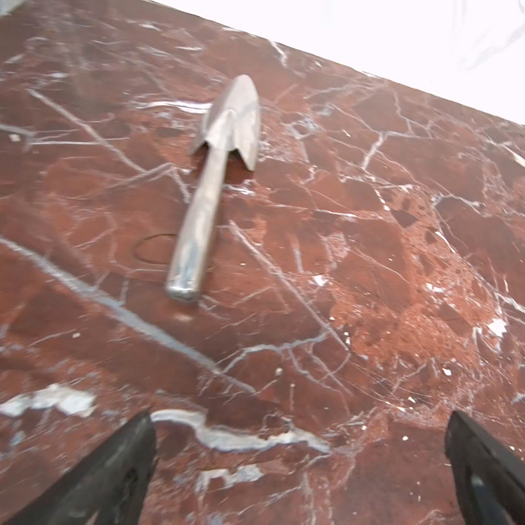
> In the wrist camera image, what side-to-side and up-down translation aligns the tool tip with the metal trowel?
It needs 6.3 cm left and 6.6 cm up.
